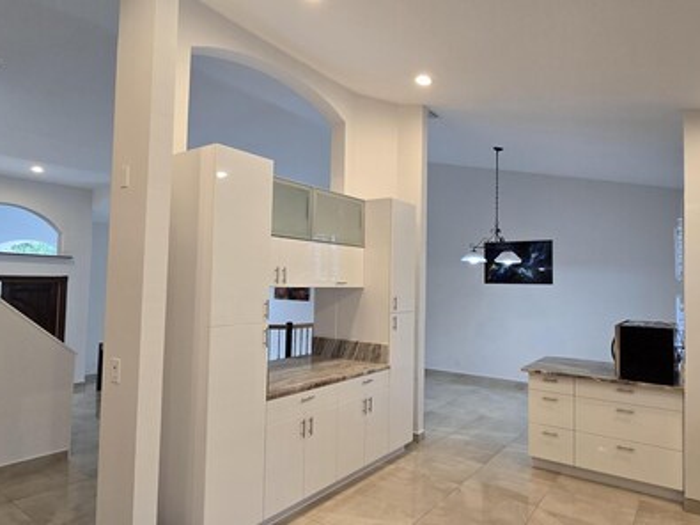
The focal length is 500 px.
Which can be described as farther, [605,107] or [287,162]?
[287,162]

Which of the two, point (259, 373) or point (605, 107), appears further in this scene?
point (605, 107)

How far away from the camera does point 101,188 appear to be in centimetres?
754

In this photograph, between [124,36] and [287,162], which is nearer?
[124,36]

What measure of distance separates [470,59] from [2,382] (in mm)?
4263

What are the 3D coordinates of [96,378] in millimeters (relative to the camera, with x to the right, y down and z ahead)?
(-3905, 1790, 7631)

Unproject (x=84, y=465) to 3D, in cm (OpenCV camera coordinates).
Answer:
(-227, 173, 423)

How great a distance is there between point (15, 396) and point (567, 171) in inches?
258

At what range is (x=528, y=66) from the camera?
10.3ft

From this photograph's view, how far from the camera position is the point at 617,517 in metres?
3.31

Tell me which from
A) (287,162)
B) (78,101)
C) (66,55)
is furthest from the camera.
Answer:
(287,162)

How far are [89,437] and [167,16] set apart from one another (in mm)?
4304

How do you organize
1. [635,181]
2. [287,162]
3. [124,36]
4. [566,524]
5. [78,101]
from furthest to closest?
[287,162], [635,181], [78,101], [566,524], [124,36]

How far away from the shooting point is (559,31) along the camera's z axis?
8.65ft

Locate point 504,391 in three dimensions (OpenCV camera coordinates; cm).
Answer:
(223, 186, 719)

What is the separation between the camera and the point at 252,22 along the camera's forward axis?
10.1 ft

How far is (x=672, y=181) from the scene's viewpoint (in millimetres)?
6112

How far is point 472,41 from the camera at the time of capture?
115 inches

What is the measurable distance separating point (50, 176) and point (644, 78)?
277 inches

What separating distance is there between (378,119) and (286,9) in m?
1.88

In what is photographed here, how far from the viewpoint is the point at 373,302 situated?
416 centimetres

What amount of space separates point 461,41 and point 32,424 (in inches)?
173

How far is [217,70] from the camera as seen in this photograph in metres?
4.68
